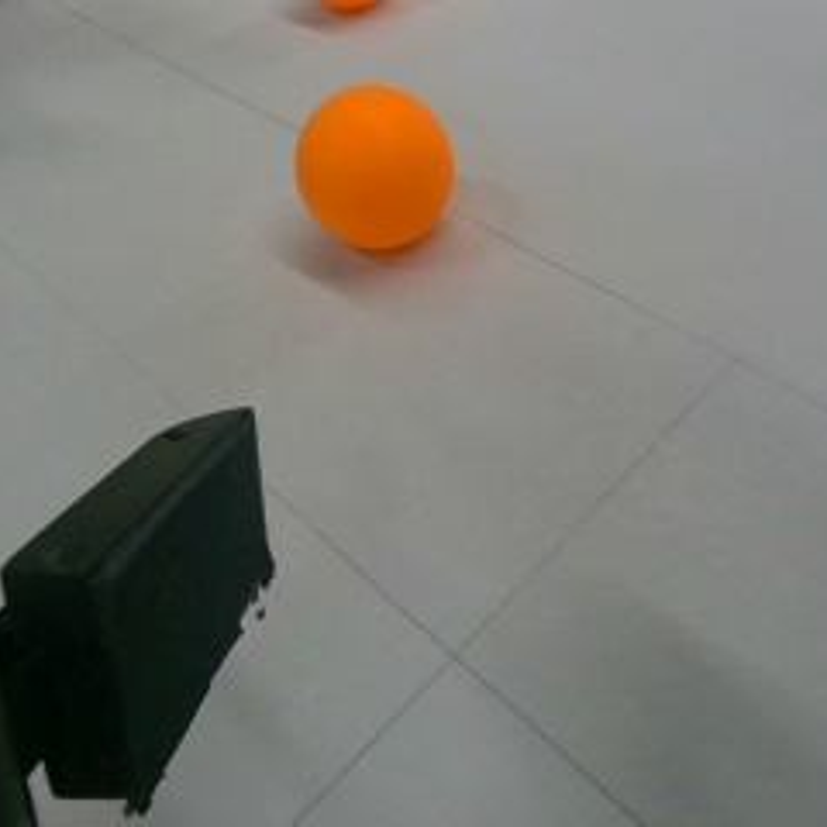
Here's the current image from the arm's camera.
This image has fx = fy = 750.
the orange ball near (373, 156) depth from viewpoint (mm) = 175
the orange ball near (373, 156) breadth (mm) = 38
